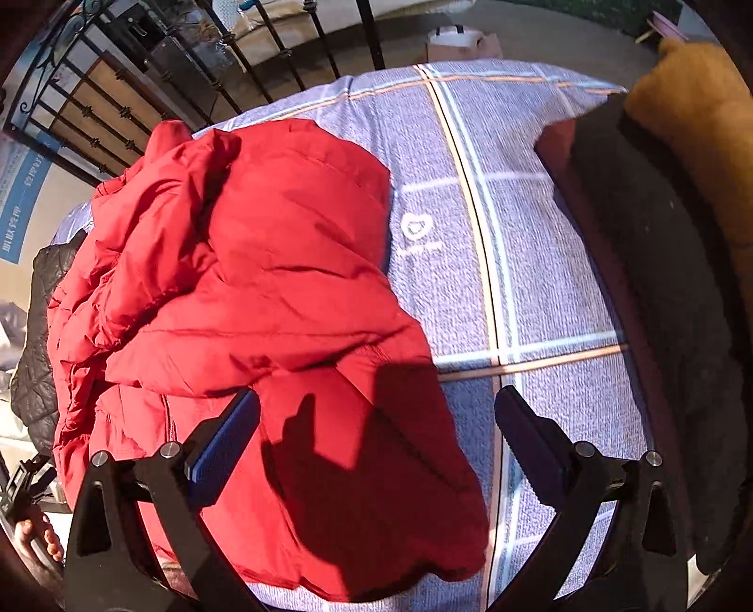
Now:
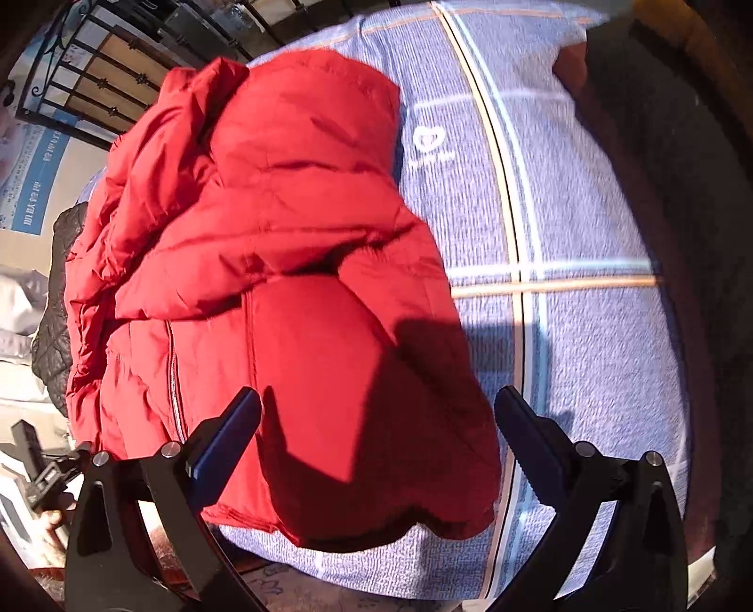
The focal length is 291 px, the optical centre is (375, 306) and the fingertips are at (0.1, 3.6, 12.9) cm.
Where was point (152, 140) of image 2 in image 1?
[147, 214]
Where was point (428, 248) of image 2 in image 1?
[419, 345]
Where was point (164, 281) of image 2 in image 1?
[165, 363]
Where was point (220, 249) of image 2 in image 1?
[228, 346]
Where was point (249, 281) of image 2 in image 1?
[255, 375]
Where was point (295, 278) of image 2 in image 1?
[299, 373]
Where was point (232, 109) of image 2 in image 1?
[230, 195]
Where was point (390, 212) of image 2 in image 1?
[387, 317]
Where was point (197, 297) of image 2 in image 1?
[205, 387]
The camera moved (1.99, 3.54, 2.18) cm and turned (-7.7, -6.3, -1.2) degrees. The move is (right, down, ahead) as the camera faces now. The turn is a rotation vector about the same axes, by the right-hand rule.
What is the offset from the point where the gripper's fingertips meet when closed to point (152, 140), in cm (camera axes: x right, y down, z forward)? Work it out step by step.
Match in image 1: (147, 214)
Lens distortion: too large to triangulate
Depth by eye ≈ 13.9 cm
Right of the camera ≈ -16.5 cm
Down from the camera ≈ -12.3 cm
Offset = (right, down, depth) - fingertips = (-16.5, -12.3, 13.9) - (0.1, 3.6, 12.9) = (-16.6, -15.9, 1.0) cm
Between the fingers? no
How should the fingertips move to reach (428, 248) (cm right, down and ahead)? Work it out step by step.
Match in image 1: (419, 345)
Lens distortion: small
Corrected for the turn = (419, 345) rotated by (7.7, 6.3, 1.2) degrees = (451, 307)
Disparity in y = 307 - 248 = 59 px
Pixels from centre = 307 - 306 = 1 px
Depth = (focal length × move down - pixels from centre × move ahead) / disparity = (291 × 3.54 - 1 × 2.18) / 59 = (1030.14 - 2.18) / 59 = 1027.96 / 59 = 17.4 cm
Right of the camera = (x - centre x) × depth / focal length = (428 - 375) × 17.4 / 291 = 3.2 cm
Down from the camera = (y - centre y) × depth / focal length = (248 - 306) × 17.4 / 291 = -3.5 cm
Offset = (right, down, depth) - fingertips = (3.2, -3.5, 17.4) - (0.1, 3.6, 12.9) = (3.1, -7.1, 4.5) cm
Between the fingers? no
